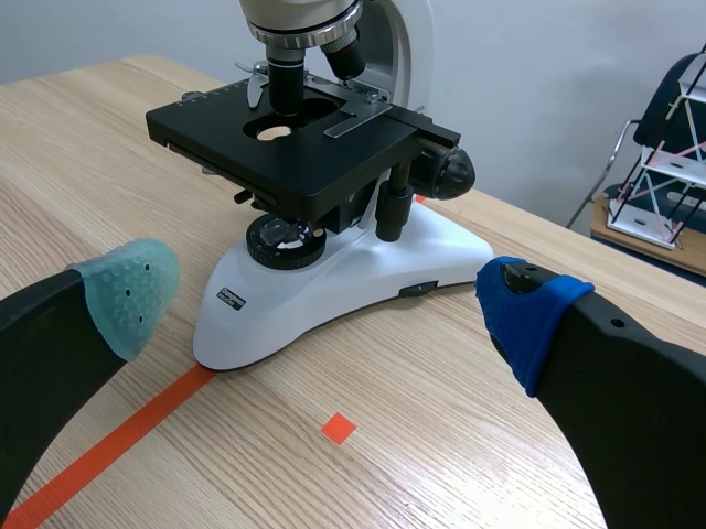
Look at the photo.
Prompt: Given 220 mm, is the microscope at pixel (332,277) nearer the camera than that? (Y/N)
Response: N

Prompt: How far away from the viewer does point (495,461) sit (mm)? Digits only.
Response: 323

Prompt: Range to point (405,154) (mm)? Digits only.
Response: 295

